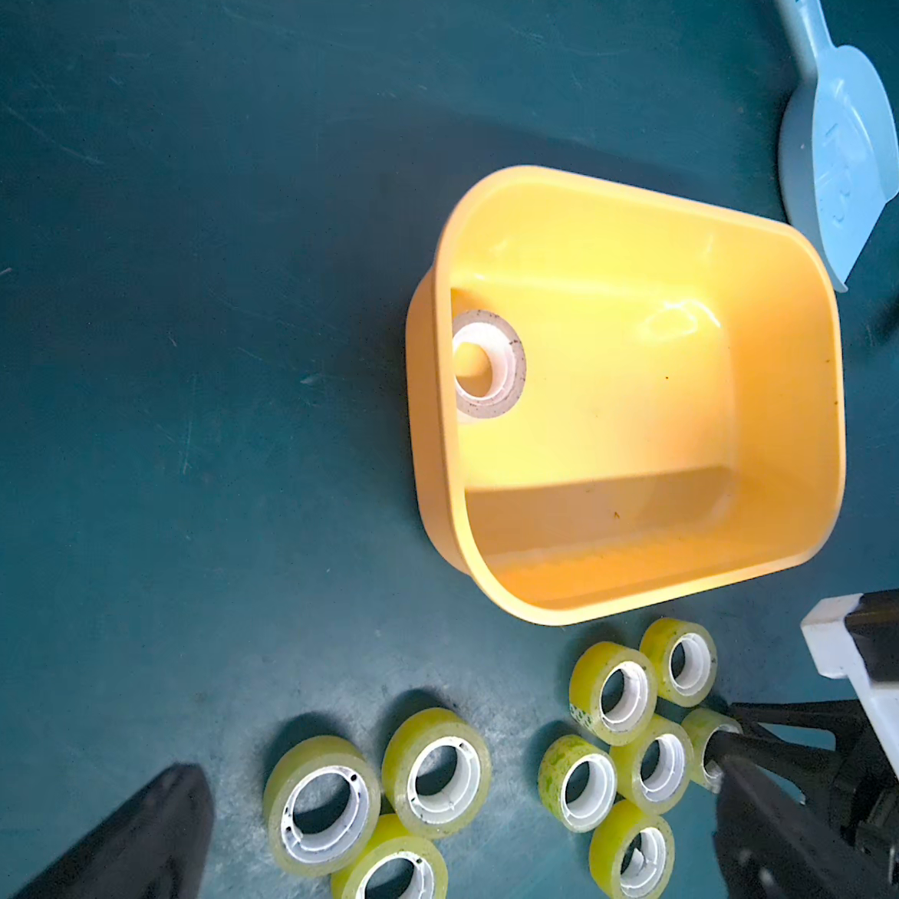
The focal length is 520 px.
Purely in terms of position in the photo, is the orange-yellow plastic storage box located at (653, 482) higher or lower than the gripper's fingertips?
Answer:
In the photo, the orange-yellow plastic storage box located at (653, 482) appears higher than the gripper's fingertips.
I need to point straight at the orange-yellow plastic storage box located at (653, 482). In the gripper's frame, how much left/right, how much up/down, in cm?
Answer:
The sideways and vertical offset from the gripper's axis to the orange-yellow plastic storage box located at (653, 482) is 11.2 centimeters to the right and 5.9 centimeters down.
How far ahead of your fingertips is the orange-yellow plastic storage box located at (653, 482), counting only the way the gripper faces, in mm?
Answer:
About 207 millimeters, forward only.
